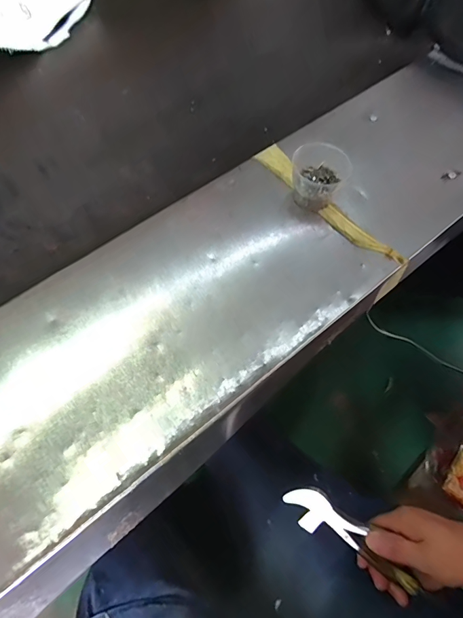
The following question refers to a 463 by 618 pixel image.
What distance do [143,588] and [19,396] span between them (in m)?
0.266

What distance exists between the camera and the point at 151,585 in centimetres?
43.6

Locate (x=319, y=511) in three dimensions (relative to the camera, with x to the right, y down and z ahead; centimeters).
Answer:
(9.8, 22.5, 42.8)

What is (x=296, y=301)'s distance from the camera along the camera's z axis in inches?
15.56

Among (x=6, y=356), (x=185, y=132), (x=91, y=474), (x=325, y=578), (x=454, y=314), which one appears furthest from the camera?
(x=454, y=314)

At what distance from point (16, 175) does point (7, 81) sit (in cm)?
21.0

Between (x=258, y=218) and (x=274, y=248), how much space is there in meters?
0.047

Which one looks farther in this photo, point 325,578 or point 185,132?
point 185,132

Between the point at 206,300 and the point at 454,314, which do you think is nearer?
the point at 206,300

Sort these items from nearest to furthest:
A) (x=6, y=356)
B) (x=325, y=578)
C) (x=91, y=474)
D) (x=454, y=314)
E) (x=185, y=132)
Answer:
(x=91, y=474) < (x=6, y=356) < (x=325, y=578) < (x=185, y=132) < (x=454, y=314)

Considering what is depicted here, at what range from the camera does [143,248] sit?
0.415 m

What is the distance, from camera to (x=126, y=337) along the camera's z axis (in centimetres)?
37.9

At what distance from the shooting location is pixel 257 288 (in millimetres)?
402

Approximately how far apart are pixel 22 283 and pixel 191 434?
279mm

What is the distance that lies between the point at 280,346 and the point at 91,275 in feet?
0.685

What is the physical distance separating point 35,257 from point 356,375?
81.4 cm

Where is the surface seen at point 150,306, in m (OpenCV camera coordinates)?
(-0.083, -0.002, 0.392)

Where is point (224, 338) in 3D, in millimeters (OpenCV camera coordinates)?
(-7, 29, 383)

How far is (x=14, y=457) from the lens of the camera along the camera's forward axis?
33.1 cm

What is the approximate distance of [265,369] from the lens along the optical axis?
1.207ft

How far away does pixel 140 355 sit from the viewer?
14.77 inches

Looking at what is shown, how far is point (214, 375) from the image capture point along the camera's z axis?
0.369 meters
